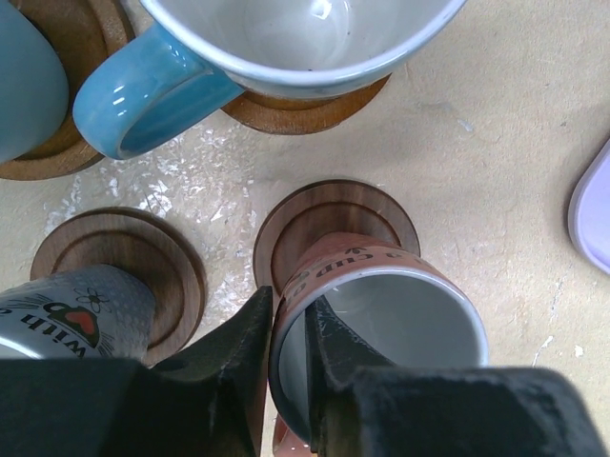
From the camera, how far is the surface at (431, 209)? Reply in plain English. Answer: The surface at (431, 209) has a depth from the camera of 20.0 centimeters.
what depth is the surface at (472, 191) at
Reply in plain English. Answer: In this image, the depth of the surface at (472, 191) is roughly 19.9 centimeters.
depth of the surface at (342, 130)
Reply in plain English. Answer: The surface at (342, 130) appears at a camera distance of 18.9 centimeters.
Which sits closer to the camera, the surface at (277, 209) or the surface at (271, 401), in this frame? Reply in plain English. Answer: In the depth comparison of the surface at (277, 209) and the surface at (271, 401), the closer one is the surface at (277, 209).
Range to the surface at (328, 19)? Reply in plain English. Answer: By my estimate, the surface at (328, 19) is 17.0 centimeters from the camera.
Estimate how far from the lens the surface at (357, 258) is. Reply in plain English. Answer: The range from the camera to the surface at (357, 258) is 12.2 centimeters.
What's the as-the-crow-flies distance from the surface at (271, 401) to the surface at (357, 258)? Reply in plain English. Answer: The surface at (271, 401) and the surface at (357, 258) are 14.1 centimeters apart.
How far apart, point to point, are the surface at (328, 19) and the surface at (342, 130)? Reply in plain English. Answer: A string stretched from the surface at (328, 19) to the surface at (342, 130) would measure 5.1 centimeters.
